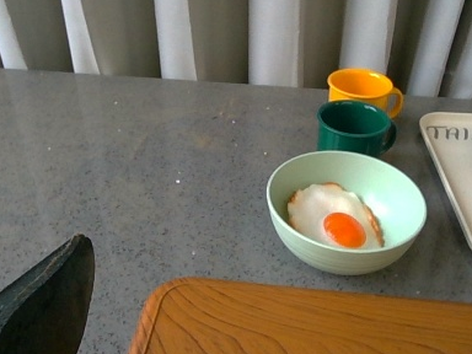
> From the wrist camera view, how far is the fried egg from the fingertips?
32.9cm
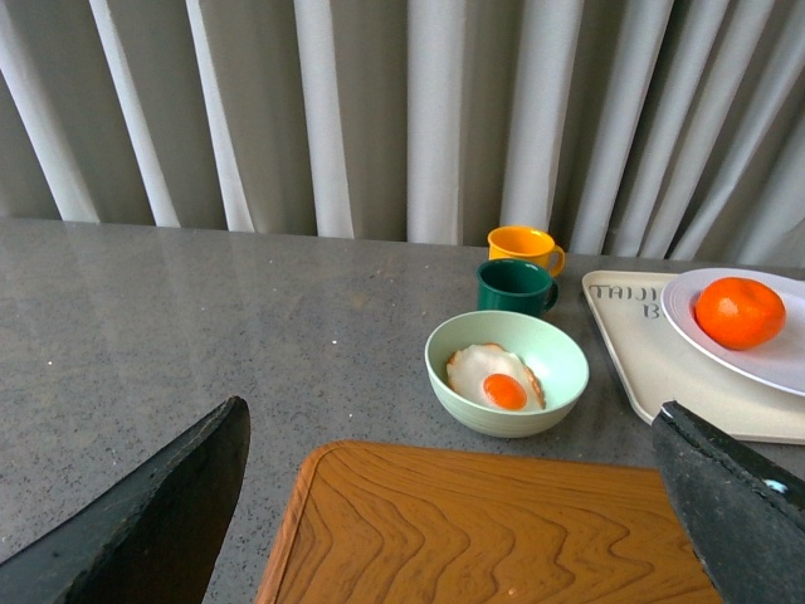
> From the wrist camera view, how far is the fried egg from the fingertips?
32.5cm
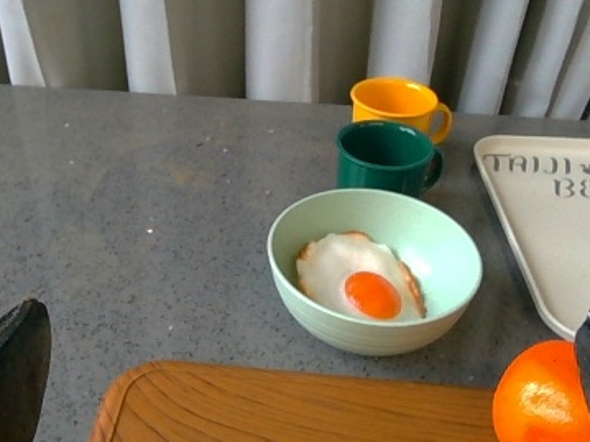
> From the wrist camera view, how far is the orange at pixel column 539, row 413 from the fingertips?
23.7cm
